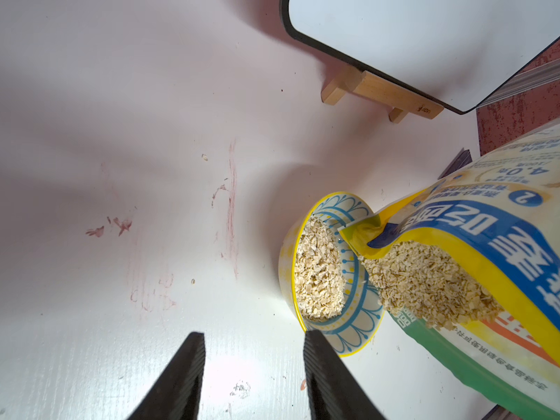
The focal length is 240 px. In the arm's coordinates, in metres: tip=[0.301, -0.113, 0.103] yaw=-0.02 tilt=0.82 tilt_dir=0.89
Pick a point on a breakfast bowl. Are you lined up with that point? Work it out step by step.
Breakfast bowl: pixel (349, 330)
Going straight down, the gripper lands at: (184, 299)
Offset right in the image ≈ 0.125 m
Offset up in the image ≈ -0.030 m
Image right, in the arm's axes = (cos(yaw), sin(yaw)) = (cos(-0.02), sin(-0.02)) = (1.000, -0.020)
Image up, in the arm's axes = (-sin(yaw), cos(yaw)) = (0.020, 1.000)
Move = offset right · image right + offset up · image up = 0.125 · (1.000, -0.020) + (-0.030) · (0.020, 1.000) = (0.124, -0.033) m
New position = tip + move = (0.301, -0.113) + (0.124, -0.033) = (0.425, -0.146) m
Distance to move = √(0.124² + (-0.033)²) = 0.128 m
Lined up (within 0.02 m)? 0.128 ≥ 0.02, so no
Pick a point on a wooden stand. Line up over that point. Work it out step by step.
Wooden stand: pixel (354, 81)
Going straight down, the gripper lands at: (184, 299)
Offset right in the image ≈ 0.144 m
Offset up in the image ≈ 0.187 m
Image right, in the arm's axes = (cos(yaw), sin(yaw)) = (cos(-0.02), sin(-0.02)) = (1.000, -0.020)
Image up, in the arm's axes = (-sin(yaw), cos(yaw)) = (0.020, 1.000)
Move = offset right · image right + offset up · image up = 0.144 · (1.000, -0.020) + 0.187 · (0.020, 1.000) = (0.148, 0.184) m
New position = tip + move = (0.301, -0.113) + (0.148, 0.184) = (0.449, 0.071) m
Distance to move = √(0.148² + 0.184²) = 0.236 m
Lined up before moving (within 0.02 m)? 0.236 ≥ 0.02, so no
